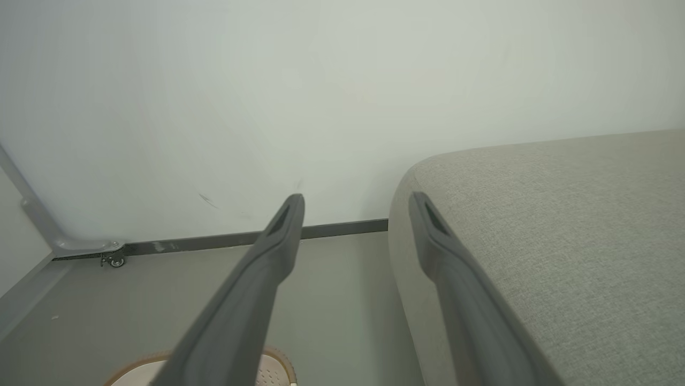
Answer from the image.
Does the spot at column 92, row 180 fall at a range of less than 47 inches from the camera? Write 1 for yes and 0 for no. 1
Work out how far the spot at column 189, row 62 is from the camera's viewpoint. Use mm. About 577 millimeters
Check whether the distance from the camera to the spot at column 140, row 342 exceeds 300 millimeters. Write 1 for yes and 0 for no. 1
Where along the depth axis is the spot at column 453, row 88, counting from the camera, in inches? About 24.8 inches
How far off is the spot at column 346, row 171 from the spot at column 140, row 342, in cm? About 66.4 centimeters
